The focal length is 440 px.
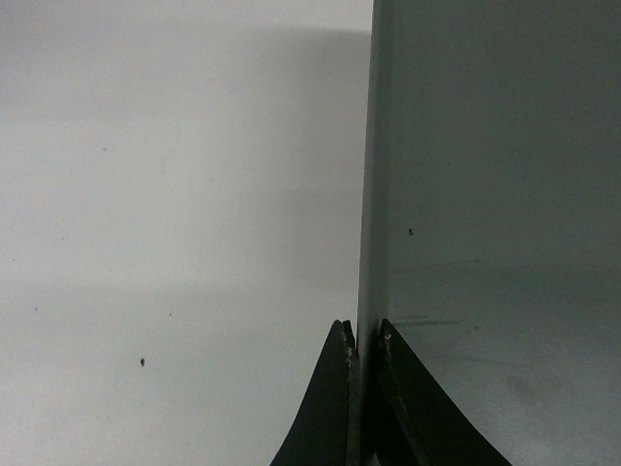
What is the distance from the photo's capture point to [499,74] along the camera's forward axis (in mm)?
131

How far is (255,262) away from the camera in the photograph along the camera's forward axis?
20.9cm

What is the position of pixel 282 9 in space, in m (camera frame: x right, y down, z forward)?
(-0.017, -0.140, 0.270)

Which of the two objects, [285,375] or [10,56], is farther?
[10,56]

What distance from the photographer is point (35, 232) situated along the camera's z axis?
8.27 inches

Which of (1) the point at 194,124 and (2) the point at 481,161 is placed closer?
(2) the point at 481,161

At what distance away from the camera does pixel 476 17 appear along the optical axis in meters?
0.137

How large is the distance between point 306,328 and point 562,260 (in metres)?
0.114

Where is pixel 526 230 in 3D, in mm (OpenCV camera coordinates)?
(57, -1, 114)

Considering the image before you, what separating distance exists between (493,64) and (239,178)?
0.133m

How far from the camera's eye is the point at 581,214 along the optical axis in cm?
11.8

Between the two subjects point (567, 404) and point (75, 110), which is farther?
point (75, 110)

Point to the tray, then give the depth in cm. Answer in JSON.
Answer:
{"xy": [513, 186], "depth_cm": 11.9}

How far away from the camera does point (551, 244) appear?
0.371 feet

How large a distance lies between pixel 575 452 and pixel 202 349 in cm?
14.6

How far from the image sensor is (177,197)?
0.720 feet

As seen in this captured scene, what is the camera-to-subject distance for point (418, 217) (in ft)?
0.390

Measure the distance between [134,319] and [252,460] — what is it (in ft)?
0.266
